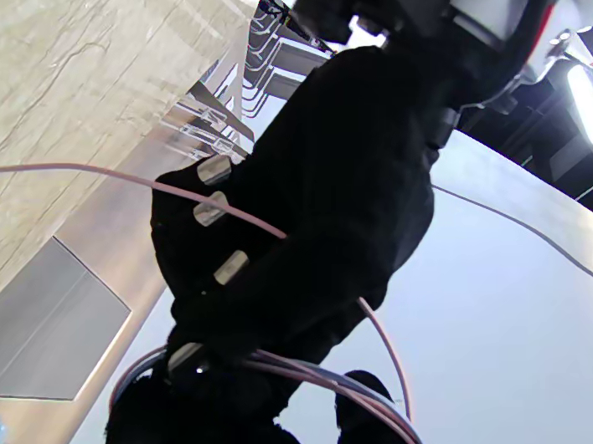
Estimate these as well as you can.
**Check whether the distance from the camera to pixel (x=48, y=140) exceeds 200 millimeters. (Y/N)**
Y

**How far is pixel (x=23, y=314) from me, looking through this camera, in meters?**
The camera is 0.473 meters from pixel (x=23, y=314).

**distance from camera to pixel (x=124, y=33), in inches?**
Around 16.6 inches.

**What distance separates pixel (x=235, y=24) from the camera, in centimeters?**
About 83.2 centimeters from the camera.

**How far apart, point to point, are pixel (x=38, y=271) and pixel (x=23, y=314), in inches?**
Somewhere around 2.2 inches.

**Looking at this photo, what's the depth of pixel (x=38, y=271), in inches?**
About 20.0 inches from the camera.

